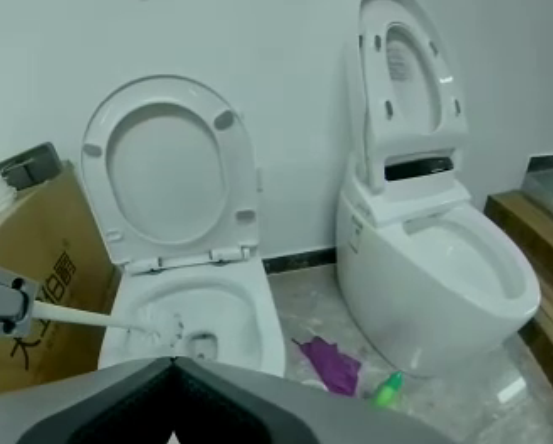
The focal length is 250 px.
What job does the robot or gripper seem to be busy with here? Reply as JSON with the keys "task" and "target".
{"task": "cleaning", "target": "toilet bowl"}
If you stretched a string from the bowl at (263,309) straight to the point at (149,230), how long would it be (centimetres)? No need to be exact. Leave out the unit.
30
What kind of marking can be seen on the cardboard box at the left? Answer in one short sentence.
It has large dark printed characters that look Chinese.
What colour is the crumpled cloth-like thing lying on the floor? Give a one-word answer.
Purple
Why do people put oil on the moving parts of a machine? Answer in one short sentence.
Oil reduces friction and wear so the parts move smoothly.
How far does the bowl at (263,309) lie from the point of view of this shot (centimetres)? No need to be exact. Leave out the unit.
50
